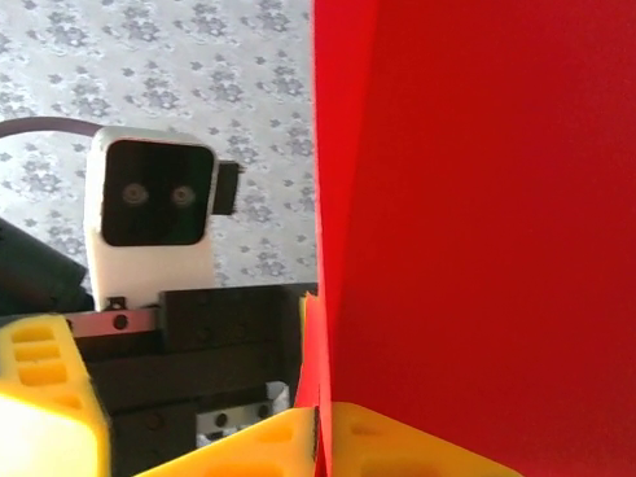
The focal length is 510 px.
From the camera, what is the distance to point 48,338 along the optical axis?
149 millimetres

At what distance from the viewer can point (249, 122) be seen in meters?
0.699

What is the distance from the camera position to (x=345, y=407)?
87 millimetres

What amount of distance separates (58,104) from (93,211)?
0.511 metres

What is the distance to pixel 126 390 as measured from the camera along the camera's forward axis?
0.615 ft

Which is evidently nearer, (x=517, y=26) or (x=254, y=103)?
(x=517, y=26)

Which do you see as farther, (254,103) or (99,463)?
(254,103)

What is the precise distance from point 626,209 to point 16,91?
0.654m

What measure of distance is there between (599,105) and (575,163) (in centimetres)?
2.0

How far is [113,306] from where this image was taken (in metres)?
0.200

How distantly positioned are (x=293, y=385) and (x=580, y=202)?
0.435ft

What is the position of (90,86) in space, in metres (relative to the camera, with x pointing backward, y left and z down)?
(-0.619, 0.281, -0.188)

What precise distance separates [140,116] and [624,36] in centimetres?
59.4

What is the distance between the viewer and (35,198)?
24.00 inches

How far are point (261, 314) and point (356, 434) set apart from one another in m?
0.145

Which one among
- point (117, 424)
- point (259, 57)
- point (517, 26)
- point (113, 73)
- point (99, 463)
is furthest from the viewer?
point (259, 57)

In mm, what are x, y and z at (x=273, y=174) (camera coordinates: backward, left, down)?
(-725, 63, -92)

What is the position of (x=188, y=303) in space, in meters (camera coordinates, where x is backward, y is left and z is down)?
(-0.203, 0.052, 0.026)

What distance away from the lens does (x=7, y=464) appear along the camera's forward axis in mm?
116

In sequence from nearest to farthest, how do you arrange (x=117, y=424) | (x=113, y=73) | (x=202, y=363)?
1. (x=117, y=424)
2. (x=202, y=363)
3. (x=113, y=73)

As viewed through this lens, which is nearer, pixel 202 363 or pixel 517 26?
pixel 517 26

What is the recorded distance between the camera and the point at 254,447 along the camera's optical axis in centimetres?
7.3

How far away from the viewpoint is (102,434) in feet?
0.370
